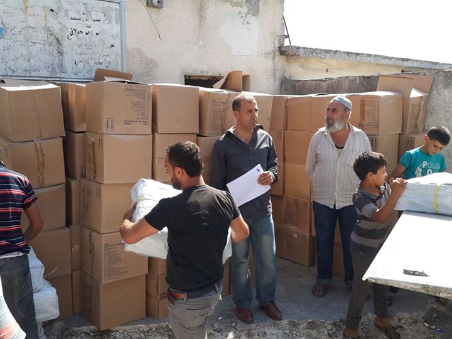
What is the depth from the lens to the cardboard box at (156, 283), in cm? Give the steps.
Edges: (156, 274), (156, 295)
True span parallel to the image plane: about 16.3 cm
Span in the image = 295 - 274 = 21 px
Focal length: about 430 px
Depth = focal length * true span / span in the image = 430 * 16.3 / 21 = 333.8 cm
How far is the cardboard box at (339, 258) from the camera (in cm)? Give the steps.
Edges: (339, 242), (339, 276)
True span parallel to the image plane: about 32.7 cm
Span in the image = 276 - 242 = 34 px
Depth = focal length * true span / span in the image = 430 * 32.7 / 34 = 413.6 cm
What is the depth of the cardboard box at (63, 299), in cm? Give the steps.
Edges: (59, 276), (68, 317)
True span parallel to the image plane: about 31.3 cm
Span in the image = sqrt((68 - 59)^2 + (317 - 276)^2) = 42 px
Depth = focal length * true span / span in the image = 430 * 31.3 / 42 = 320.5 cm
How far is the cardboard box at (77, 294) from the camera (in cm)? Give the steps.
Edges: (76, 270), (75, 313)
True span parallel to the image plane: about 33.6 cm
Span in the image = sqrt((76 - 75)^2 + (313 - 270)^2) = 43 px
Depth = focal length * true span / span in the image = 430 * 33.6 / 43 = 336.0 cm
